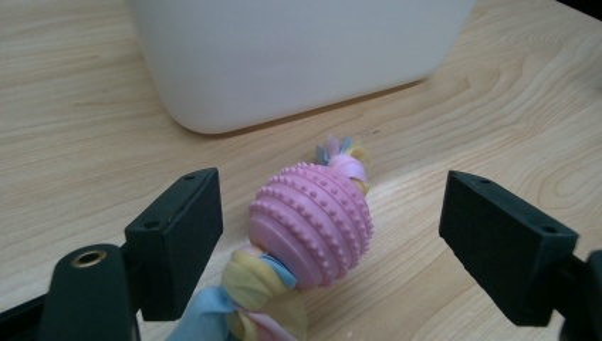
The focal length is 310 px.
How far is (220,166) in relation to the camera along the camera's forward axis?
0.20m

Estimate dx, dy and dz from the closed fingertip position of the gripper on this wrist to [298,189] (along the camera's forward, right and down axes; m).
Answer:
(0.013, -0.011, 0.000)

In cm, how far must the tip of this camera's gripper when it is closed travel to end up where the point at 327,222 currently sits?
1.5

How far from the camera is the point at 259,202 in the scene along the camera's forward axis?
0.13m

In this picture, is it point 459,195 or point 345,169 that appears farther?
point 345,169

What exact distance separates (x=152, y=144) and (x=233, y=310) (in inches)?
5.23

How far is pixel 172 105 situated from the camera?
188mm

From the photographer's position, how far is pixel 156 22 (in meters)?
0.14

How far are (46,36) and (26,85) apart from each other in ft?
0.23

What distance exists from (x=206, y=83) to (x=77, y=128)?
0.340 ft

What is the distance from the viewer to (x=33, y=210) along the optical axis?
0.16 meters

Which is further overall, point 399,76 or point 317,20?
point 399,76

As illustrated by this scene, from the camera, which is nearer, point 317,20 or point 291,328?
point 291,328

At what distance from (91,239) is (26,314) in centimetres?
11.7

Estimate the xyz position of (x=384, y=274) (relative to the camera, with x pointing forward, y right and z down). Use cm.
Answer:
(16.7, 4.5, 5.6)

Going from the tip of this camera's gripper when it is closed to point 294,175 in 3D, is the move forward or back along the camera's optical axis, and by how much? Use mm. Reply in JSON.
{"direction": "forward", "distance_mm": 22}

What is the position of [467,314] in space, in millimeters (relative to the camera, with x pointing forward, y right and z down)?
(159, 86, 75)

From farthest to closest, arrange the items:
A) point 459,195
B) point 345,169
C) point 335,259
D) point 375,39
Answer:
point 375,39, point 345,169, point 335,259, point 459,195

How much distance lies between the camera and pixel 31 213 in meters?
0.16

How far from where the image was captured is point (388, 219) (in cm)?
18.9

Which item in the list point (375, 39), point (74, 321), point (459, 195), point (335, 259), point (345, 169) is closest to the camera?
point (74, 321)

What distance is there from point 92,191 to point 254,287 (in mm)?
124

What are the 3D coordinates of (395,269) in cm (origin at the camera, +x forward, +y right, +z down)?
(17.0, 5.2, 5.4)

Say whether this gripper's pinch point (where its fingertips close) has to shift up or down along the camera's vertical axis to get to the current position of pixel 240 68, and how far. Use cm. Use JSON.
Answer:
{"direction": "up", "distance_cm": 6.4}

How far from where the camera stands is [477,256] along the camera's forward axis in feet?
0.27

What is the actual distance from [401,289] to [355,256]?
52mm

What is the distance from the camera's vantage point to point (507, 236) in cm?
7.2
